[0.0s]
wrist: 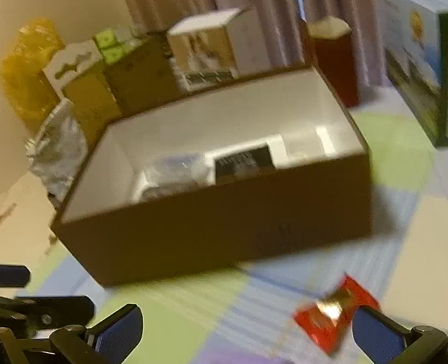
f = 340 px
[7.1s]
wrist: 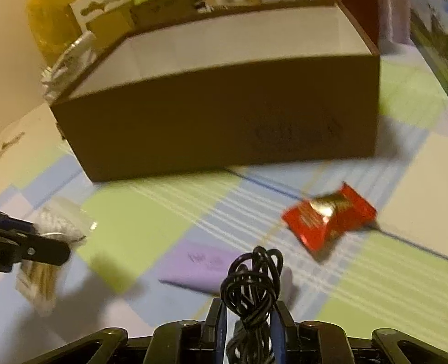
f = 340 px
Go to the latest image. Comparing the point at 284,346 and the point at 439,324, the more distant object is the point at 439,324.
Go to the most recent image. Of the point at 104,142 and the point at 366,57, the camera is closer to the point at 366,57.
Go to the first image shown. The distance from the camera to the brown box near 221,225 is 0.338 m.
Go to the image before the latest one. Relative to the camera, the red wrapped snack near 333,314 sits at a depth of 0.271 m.
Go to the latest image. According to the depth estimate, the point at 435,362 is 0.064 m from the camera.
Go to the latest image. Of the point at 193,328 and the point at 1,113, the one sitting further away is the point at 1,113.
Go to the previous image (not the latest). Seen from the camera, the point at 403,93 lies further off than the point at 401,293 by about 0.247 m.
